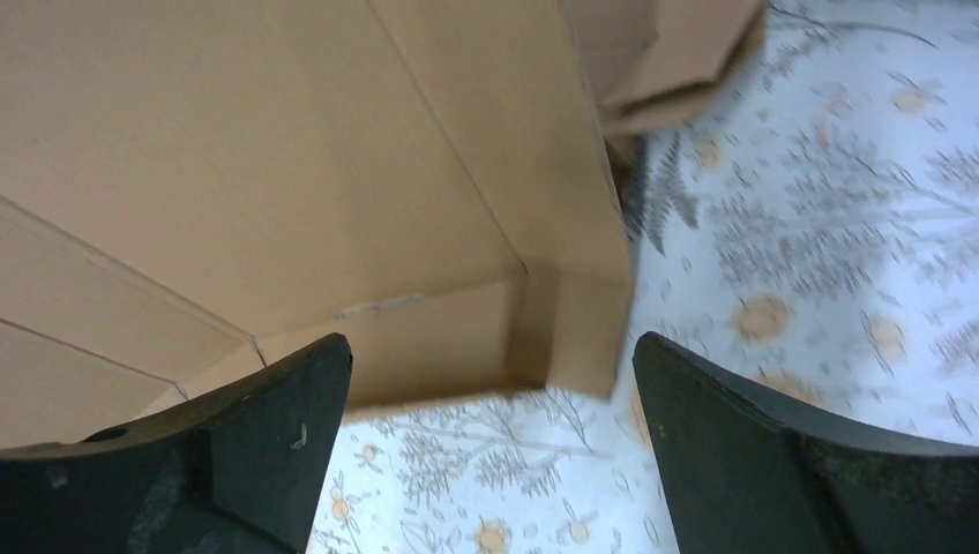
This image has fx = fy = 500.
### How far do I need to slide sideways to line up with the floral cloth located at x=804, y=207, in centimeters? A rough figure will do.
right by 14 cm

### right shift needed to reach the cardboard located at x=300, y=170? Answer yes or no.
no

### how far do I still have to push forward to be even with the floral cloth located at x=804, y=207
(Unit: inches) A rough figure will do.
3 in

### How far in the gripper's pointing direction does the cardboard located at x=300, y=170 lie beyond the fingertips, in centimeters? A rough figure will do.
7 cm

